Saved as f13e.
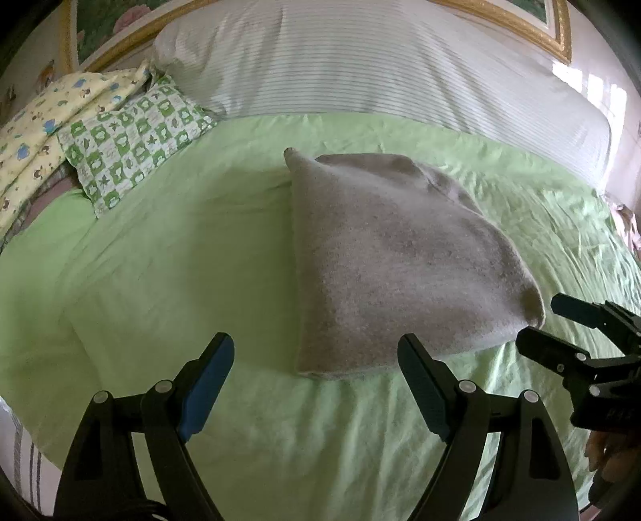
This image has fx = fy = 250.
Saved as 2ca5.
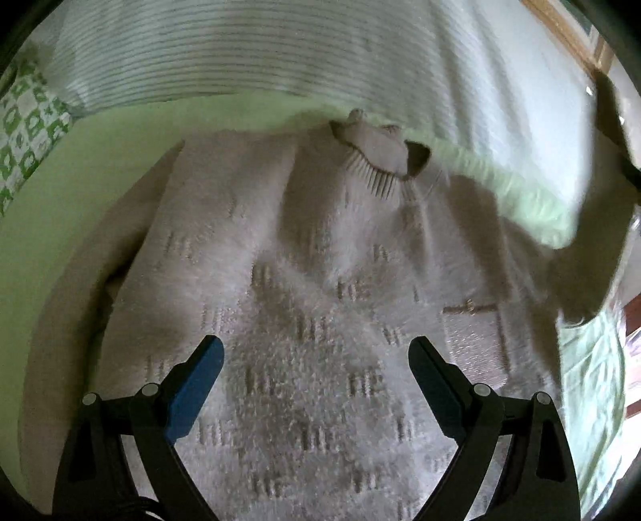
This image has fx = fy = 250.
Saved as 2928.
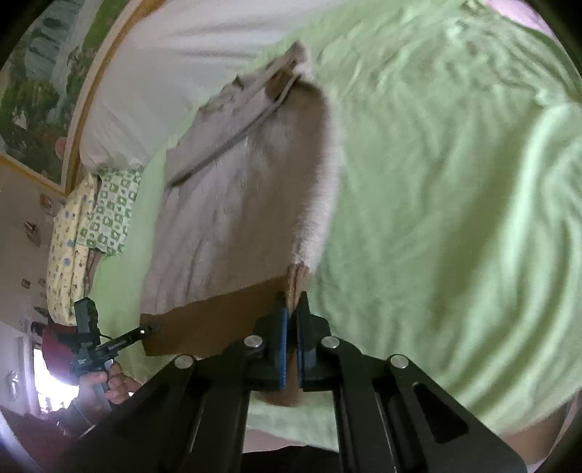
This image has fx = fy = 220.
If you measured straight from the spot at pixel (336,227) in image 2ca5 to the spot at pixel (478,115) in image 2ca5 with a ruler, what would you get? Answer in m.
About 0.286 m apart.

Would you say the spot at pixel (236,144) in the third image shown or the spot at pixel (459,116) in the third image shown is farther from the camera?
The spot at pixel (236,144) in the third image shown is farther.

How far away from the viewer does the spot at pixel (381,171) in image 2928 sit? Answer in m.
Somewhere near 0.172 m.

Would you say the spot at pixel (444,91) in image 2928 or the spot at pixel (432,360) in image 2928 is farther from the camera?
The spot at pixel (444,91) in image 2928 is further.

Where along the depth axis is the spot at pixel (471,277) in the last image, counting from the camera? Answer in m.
Roughly 0.105 m.

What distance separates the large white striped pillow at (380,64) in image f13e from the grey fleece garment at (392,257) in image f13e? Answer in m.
Straight line: 0.413 m.

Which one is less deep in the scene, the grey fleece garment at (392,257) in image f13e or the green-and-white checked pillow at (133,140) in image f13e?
The grey fleece garment sits closer.

